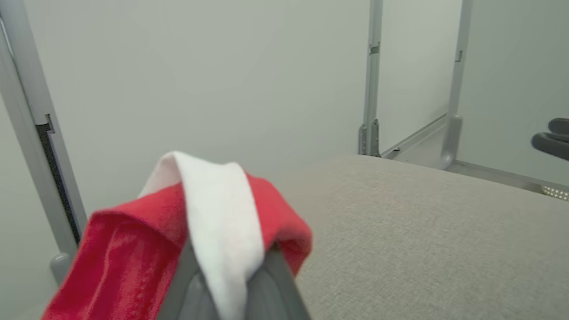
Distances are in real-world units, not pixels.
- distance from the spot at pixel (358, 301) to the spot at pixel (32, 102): 0.58 meters
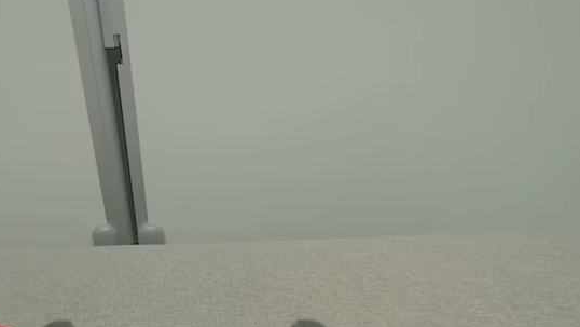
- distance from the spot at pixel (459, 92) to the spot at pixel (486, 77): 0.03 meters
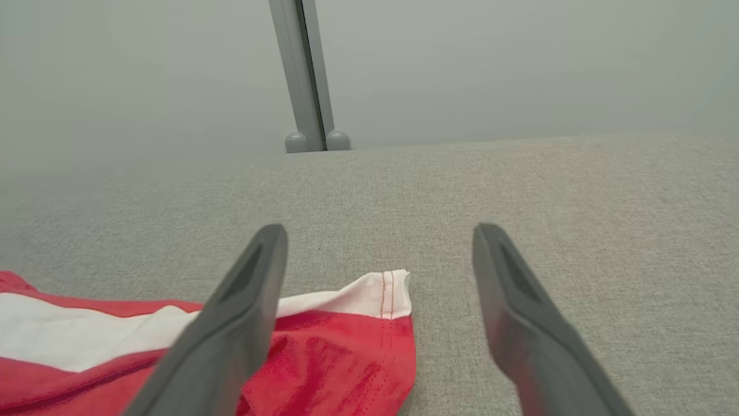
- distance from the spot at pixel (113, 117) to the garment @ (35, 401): 0.72 meters
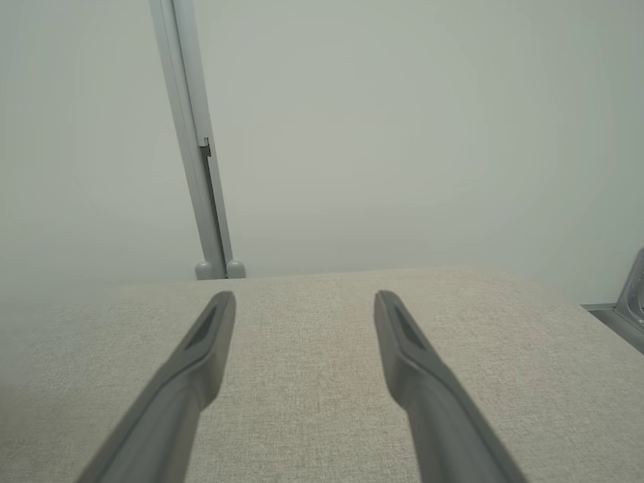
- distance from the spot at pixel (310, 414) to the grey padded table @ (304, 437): 0.02 meters
